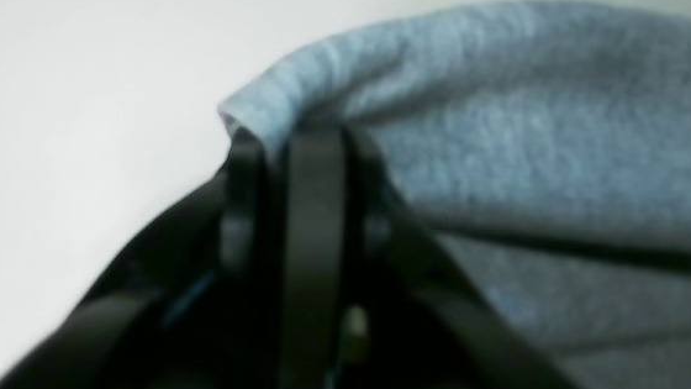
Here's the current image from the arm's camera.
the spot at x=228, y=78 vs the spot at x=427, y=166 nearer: the spot at x=427, y=166
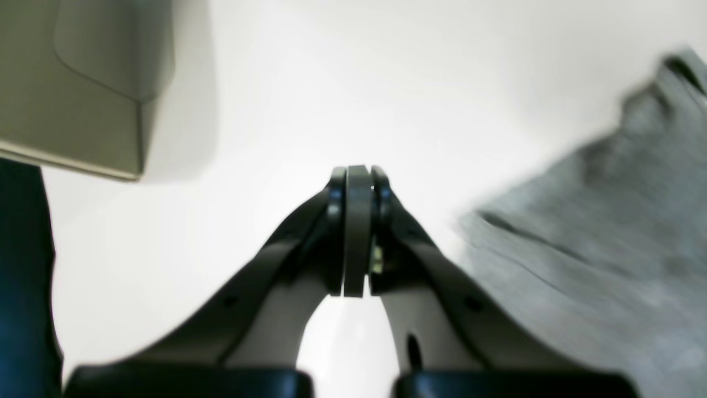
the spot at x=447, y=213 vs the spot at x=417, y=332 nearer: the spot at x=417, y=332
